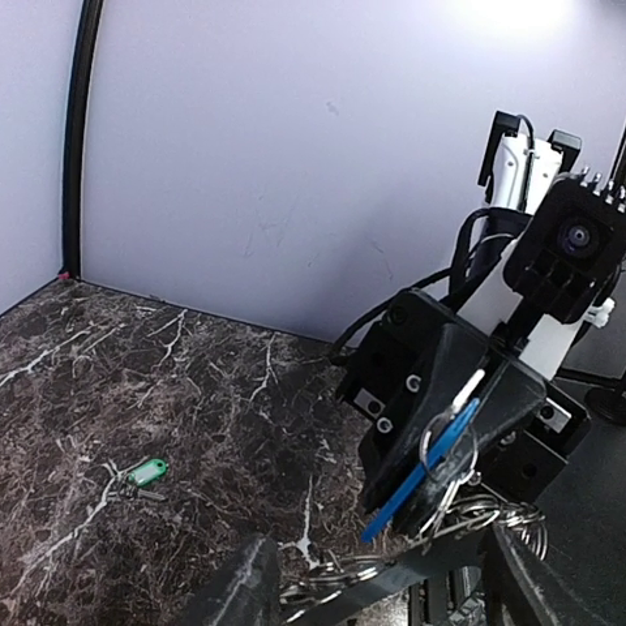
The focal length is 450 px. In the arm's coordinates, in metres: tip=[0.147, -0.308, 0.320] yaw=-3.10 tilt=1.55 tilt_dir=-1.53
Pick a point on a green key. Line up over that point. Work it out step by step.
Green key: pixel (151, 470)
Going straight down, the gripper lands at: (361, 599)
Error right in the picture ≈ -0.188 m
Error up in the picture ≈ 0.261 m
Picture right, in the arm's axes = (cos(yaw), sin(yaw)) = (cos(-3.10), sin(-3.10)) = (-0.999, -0.042)
Picture up, in the arm's axes = (-sin(yaw), cos(yaw)) = (0.042, -0.999)
Move = error right · picture right + error up · picture up = -0.188 · (-0.999, -0.042) + 0.261 · (0.042, -0.999) = (0.199, -0.253) m
New position = tip + move = (0.147, -0.308) + (0.199, -0.253) = (0.346, -0.561) m
Distance to move = √(0.199² + (-0.253)²) = 0.322 m
Lined up before the move (within 0.02 m)? 0.322 ≥ 0.02, so no
